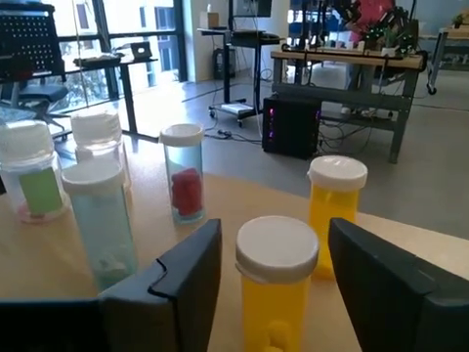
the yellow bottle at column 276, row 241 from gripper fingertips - 0.4 inches
